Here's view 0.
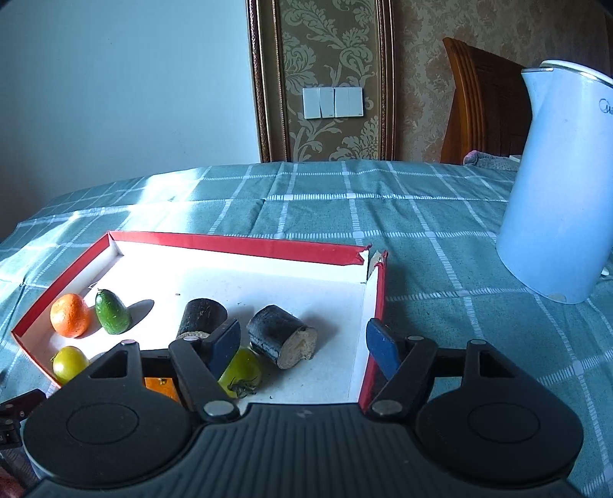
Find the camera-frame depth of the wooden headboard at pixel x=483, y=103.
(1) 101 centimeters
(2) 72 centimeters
(2)
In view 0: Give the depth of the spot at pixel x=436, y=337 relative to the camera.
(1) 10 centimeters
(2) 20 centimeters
(2)
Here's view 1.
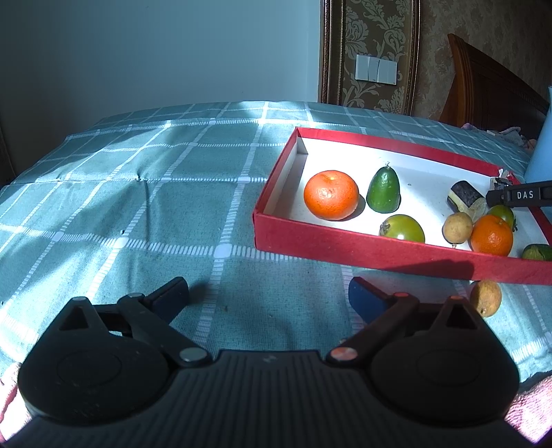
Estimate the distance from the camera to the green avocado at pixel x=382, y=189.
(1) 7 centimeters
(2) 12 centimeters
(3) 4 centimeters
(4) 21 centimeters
(4)
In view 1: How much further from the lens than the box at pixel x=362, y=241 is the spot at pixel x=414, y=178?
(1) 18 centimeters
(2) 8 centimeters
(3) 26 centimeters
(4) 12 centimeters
(4)
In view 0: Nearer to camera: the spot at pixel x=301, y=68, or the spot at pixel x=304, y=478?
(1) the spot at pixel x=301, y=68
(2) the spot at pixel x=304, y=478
(2)
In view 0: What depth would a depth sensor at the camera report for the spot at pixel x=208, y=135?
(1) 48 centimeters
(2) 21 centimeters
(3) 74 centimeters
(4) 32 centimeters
(3)
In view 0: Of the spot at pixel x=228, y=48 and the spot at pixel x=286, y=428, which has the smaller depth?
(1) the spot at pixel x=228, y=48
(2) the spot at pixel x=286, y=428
(2)
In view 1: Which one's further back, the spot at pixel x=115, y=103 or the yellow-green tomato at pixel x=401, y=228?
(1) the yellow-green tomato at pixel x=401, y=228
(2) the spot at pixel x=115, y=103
(2)
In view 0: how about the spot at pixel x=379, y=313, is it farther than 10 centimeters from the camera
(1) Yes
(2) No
(1)
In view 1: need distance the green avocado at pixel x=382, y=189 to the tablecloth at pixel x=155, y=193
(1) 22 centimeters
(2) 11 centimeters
(1)
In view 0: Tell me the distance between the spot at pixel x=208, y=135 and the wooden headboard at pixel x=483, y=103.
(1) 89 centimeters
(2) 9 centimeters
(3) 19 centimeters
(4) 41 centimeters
(1)
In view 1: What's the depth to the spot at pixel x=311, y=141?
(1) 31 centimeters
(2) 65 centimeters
(1)
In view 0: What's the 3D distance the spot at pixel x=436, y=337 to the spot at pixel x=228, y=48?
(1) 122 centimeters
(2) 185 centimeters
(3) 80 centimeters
(3)
